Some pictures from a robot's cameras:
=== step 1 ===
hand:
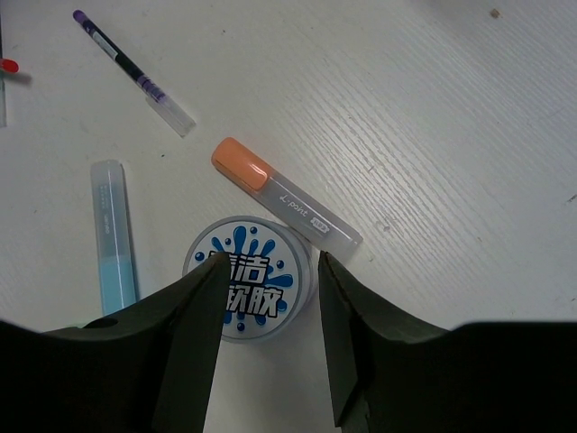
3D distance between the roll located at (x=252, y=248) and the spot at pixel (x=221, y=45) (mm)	172
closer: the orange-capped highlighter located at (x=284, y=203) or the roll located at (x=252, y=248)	roll
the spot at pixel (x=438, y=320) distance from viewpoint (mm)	222
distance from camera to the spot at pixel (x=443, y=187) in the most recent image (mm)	227
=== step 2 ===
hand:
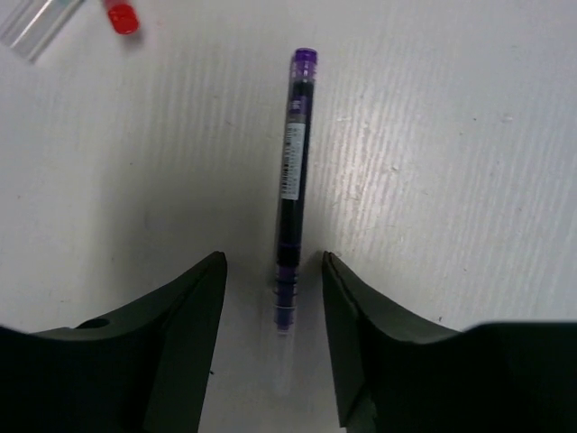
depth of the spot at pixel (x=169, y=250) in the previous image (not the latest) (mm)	258
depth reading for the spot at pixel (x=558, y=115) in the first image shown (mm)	218
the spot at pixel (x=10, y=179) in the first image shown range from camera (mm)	289
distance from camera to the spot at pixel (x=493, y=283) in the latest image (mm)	153
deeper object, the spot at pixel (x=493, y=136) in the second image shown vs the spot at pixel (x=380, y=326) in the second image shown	spot at pixel (x=493, y=136) in the second image shown
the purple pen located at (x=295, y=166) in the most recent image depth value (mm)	140
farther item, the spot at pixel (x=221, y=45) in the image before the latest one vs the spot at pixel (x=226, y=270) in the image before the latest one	spot at pixel (x=221, y=45) in the image before the latest one
